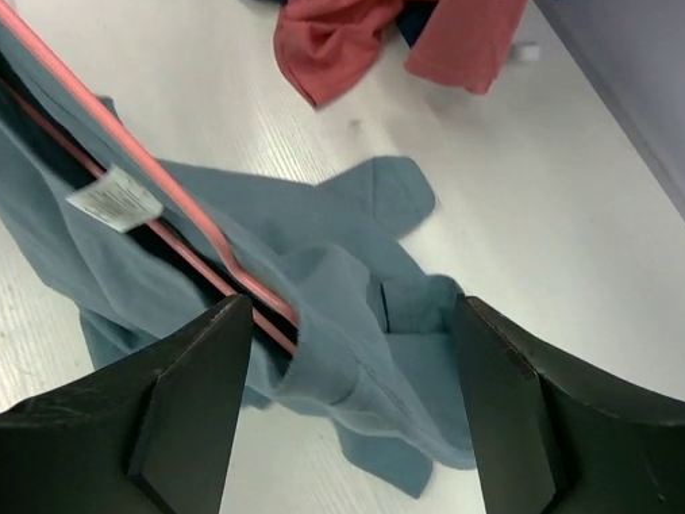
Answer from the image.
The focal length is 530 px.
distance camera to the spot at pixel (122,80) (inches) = 18.7
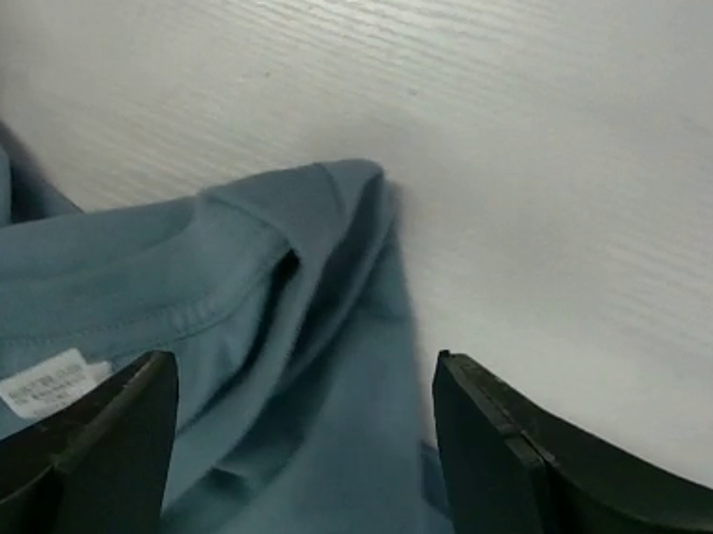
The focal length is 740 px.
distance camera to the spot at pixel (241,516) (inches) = 8.1
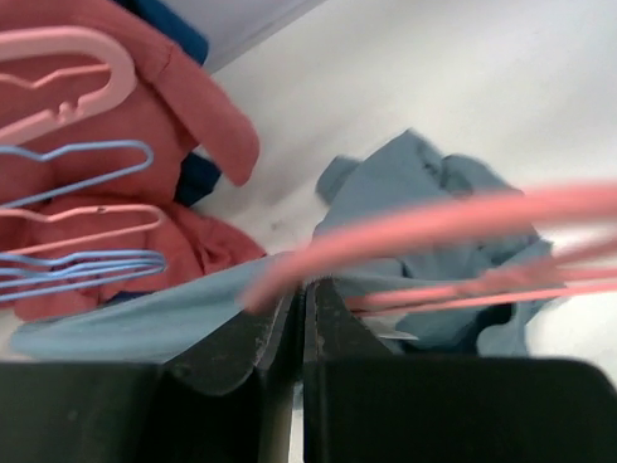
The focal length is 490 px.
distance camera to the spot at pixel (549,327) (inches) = 21.0
